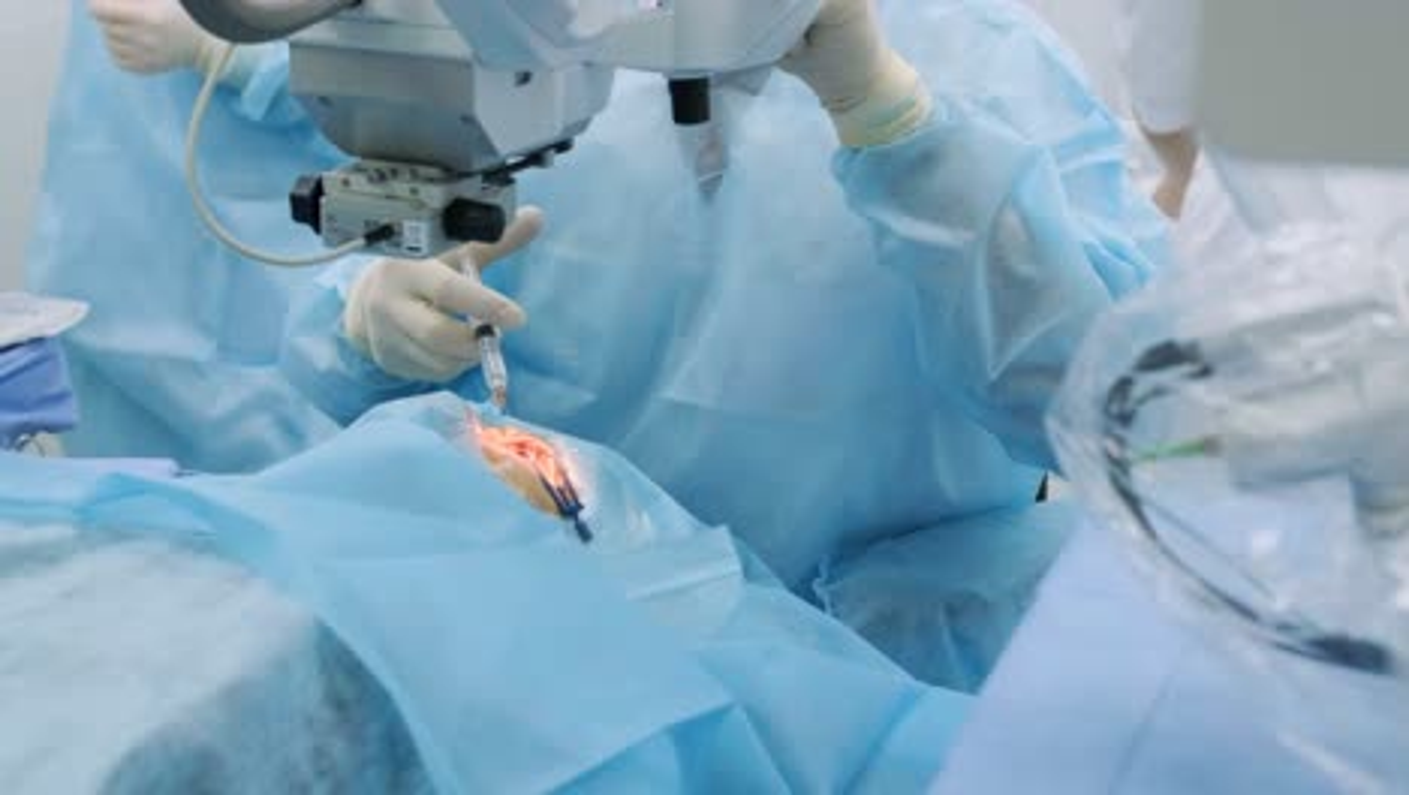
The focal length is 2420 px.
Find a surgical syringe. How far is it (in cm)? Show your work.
Location: (492, 365)
Edge pixels: (483, 323), (501, 411)
Size in pixels = sqrt((501 - 483)^2 + (411 - 323)^2) = 90 px
True size ≈ 7.0 cm
Depth = focal length * true size / size in pixels = 2420 * 7.0 / 90 = 188.2 cm
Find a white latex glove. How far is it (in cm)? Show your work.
Location: (435, 308)
Edge pixels: (362, 350), (540, 227)
Size in pixels = sqrt((540 - 362)^2 + (350 - 227)^2) = 216 px
True size ≈ 17.6 cm
Depth = focal length * true size / size in pixels = 2420 * 17.6 / 216 = 197.2 cm
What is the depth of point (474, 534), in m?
1.57
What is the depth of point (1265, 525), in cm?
126.2
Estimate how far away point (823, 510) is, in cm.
196.0
